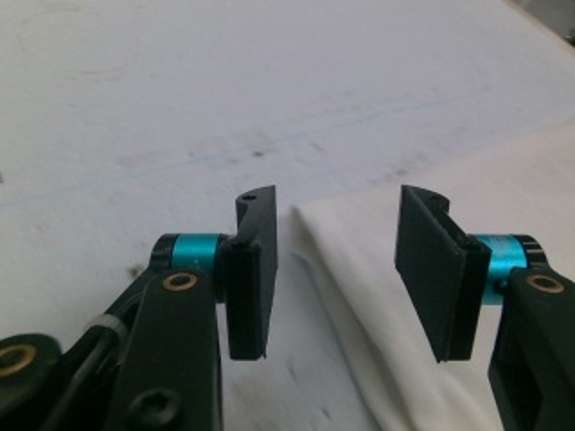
I'm trying to tell which is farther from the camera, the surface at (521, 175) or the surface at (265, 343).
Answer:
The surface at (521, 175)
Estimate how far from the lens the surface at (38, 90) is.
Answer:
6.4 in
Quick one: depth of the surface at (417, 254)?
Answer:
3.9 in
From the camera, how far is the surface at (536, 302)?
Answer:
2.5 in
So is the surface at (239, 108) further from the camera than 10 in, would you say?
Answer:
No
